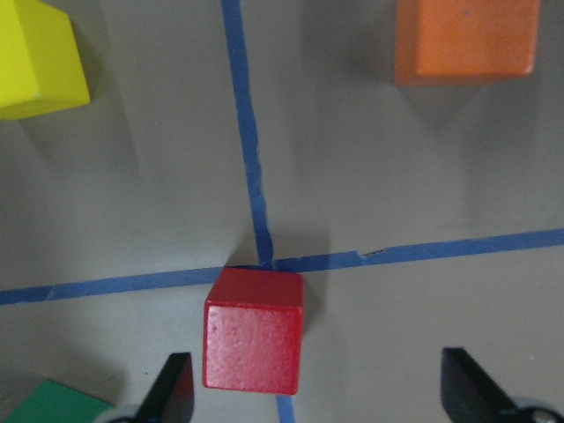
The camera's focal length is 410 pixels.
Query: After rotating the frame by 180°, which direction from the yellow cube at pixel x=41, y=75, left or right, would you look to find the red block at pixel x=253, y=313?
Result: Left
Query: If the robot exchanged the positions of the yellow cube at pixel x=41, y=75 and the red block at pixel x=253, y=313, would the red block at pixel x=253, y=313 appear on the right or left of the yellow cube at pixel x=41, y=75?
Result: Left
